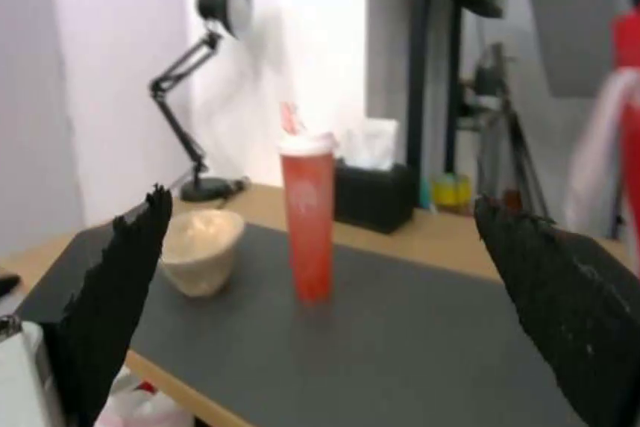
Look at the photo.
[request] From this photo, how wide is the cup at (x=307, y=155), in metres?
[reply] about 0.067 metres
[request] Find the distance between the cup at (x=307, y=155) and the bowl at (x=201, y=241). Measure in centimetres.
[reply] about 27.2 centimetres
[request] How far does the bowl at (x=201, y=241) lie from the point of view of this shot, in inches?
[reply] about 26.0 inches
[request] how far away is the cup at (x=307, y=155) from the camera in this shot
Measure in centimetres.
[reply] about 49.1 centimetres
